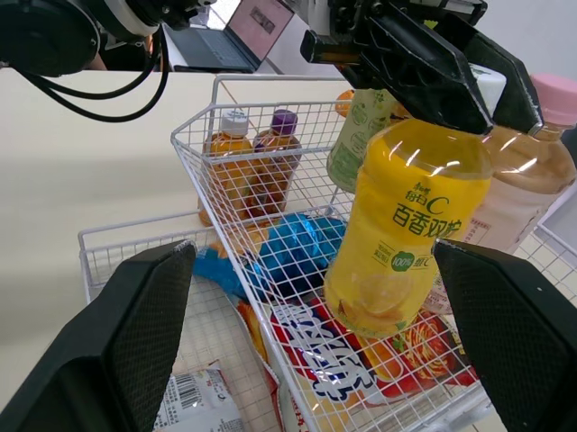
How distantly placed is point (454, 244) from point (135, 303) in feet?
0.261

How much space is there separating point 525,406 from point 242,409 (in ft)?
0.924

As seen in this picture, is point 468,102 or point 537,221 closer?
point 468,102

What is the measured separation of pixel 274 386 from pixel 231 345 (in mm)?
67

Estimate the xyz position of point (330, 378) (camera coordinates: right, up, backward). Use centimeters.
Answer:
(2.9, -12.0, -26.1)

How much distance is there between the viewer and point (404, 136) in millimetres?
157

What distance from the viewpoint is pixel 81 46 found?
0.239 meters

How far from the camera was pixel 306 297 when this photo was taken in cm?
31.2

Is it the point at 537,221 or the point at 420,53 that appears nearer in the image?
the point at 420,53

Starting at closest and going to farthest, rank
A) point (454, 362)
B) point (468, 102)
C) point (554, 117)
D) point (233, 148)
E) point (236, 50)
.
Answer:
point (468, 102) → point (554, 117) → point (454, 362) → point (233, 148) → point (236, 50)

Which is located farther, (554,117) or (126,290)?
(554,117)

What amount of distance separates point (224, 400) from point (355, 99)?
0.259 meters

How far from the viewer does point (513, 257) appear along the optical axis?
0.253 feet

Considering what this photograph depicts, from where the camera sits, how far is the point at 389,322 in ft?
0.679

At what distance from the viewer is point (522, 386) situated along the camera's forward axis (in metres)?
0.066

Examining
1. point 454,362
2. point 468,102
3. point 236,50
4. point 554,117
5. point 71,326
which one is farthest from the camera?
point 236,50

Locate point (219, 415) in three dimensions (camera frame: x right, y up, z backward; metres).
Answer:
(-0.053, -0.148, -0.261)

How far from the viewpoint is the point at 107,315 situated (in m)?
0.061

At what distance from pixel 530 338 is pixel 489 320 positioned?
0.47 inches

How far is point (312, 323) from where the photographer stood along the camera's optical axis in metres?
0.289

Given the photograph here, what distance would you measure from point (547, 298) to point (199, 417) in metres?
0.254

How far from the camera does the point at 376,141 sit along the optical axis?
162 millimetres

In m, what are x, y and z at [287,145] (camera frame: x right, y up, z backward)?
(-0.004, 0.082, -0.401)
